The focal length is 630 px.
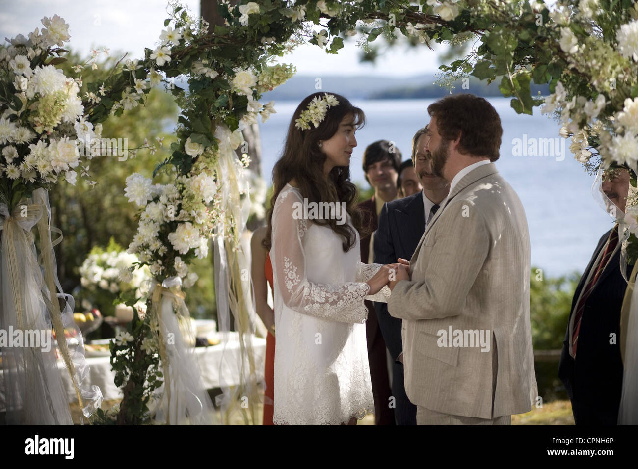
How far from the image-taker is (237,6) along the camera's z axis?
3004mm

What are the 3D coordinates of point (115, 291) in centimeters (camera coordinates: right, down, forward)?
(-210, 59, 646)

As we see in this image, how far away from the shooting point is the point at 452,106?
266 centimetres

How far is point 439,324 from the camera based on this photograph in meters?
2.61

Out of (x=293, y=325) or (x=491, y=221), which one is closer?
(x=491, y=221)

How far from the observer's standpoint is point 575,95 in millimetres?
2592

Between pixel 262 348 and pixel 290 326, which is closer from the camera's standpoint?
pixel 290 326

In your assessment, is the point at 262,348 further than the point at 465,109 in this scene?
Yes

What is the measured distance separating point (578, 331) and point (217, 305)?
187cm

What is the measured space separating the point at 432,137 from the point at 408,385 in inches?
42.5

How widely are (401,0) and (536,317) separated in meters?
5.60

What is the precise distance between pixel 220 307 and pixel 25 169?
46.1 inches

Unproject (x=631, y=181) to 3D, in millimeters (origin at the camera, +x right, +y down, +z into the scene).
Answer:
(1397, -236, 2797)

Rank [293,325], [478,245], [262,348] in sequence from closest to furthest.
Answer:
1. [478,245]
2. [293,325]
3. [262,348]

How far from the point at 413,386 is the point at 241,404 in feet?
3.61

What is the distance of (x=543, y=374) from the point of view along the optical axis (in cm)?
686

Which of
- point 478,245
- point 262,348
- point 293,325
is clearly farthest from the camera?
point 262,348

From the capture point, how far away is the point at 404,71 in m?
35.8

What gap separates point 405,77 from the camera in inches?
1405

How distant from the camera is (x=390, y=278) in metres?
2.81

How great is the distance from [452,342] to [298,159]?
3.91ft

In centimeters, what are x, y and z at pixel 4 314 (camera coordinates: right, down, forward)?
(-155, 39, 308)

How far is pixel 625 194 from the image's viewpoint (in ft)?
10.5
